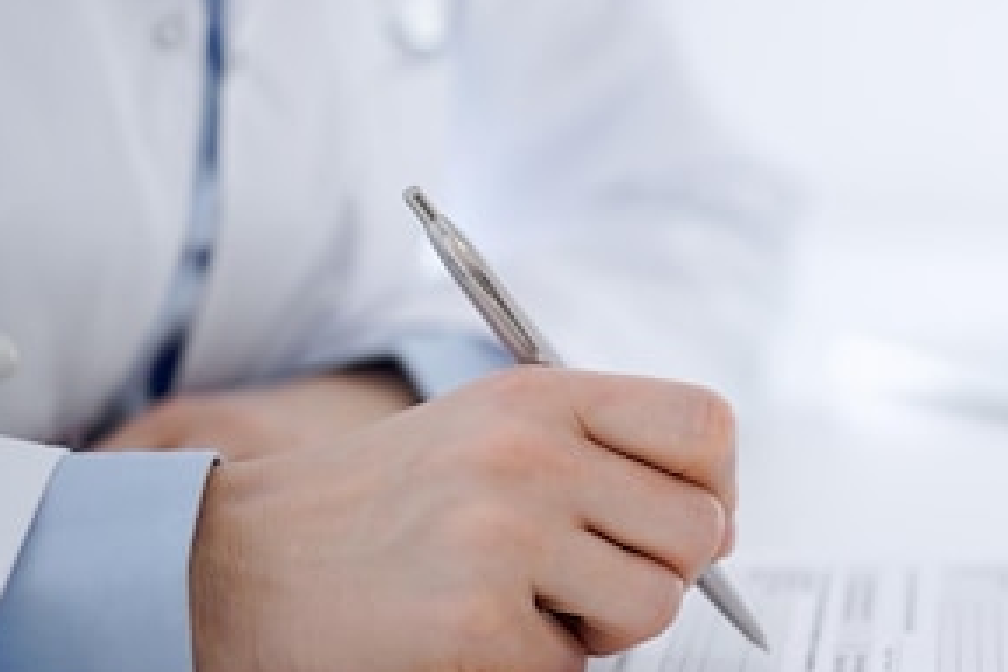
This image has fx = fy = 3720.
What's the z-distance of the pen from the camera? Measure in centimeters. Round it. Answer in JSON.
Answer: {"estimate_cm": 85}
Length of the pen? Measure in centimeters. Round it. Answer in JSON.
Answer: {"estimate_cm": 13}
